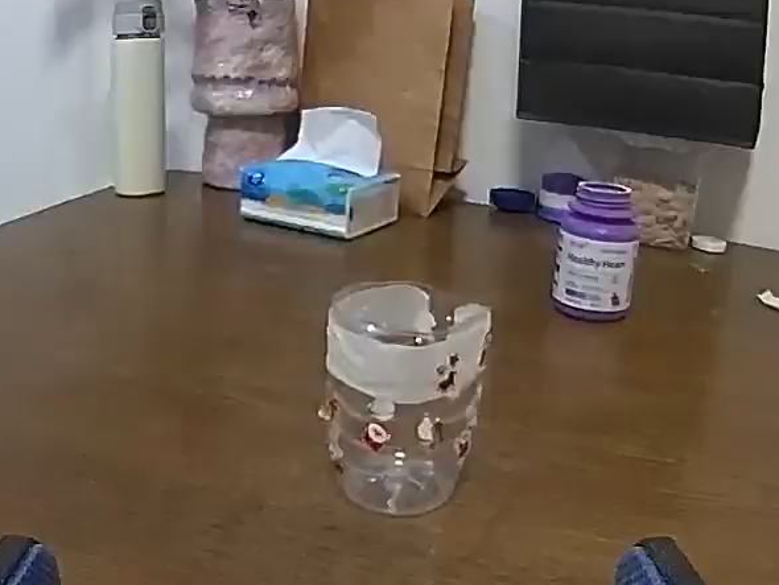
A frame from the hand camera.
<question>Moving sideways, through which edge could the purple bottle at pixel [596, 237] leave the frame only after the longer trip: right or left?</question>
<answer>Left.</answer>
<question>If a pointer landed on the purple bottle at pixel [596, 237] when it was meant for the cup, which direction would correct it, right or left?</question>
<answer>Left.</answer>
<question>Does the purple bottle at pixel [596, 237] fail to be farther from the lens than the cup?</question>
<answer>No.</answer>
